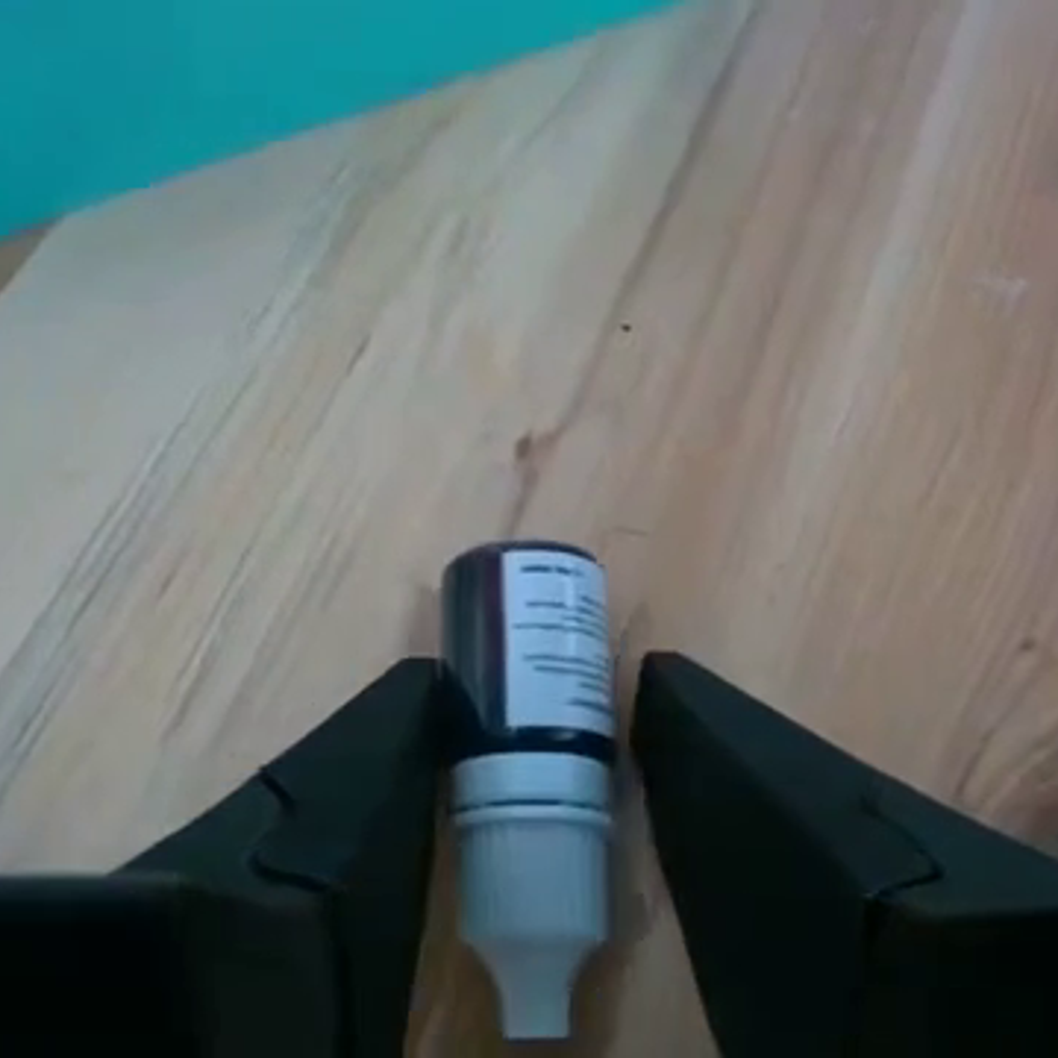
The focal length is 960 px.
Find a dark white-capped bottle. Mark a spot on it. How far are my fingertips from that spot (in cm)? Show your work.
Where the fingertips would meet: pixel (550, 704), depth ≈ 11.0 cm
Dark white-capped bottle: pixel (524, 589), depth ≈ 9.3 cm
Forward = object depth − fingertip depth = 9.3 − 11.0 = -1.7 cm
Right of the fingertips ≈ -0.4 cm
Down from the fingertips ≈ -1.4 cm
Total distance = √(forward² + right² + down²) = √((-1.7)² + (-0.4)² + (-1.4)²) = 2.2 cm
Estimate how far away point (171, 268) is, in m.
0.137
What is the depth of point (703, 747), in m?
0.085
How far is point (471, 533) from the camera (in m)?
0.112
